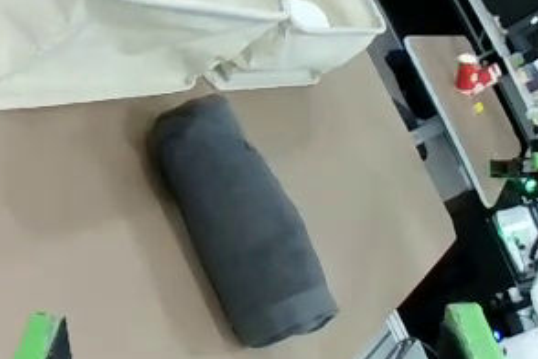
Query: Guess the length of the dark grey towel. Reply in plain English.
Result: The estimate for the length of the dark grey towel is 19.9 cm.
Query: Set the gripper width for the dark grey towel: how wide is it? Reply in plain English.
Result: The breadth of the dark grey towel is about 8.3 cm.
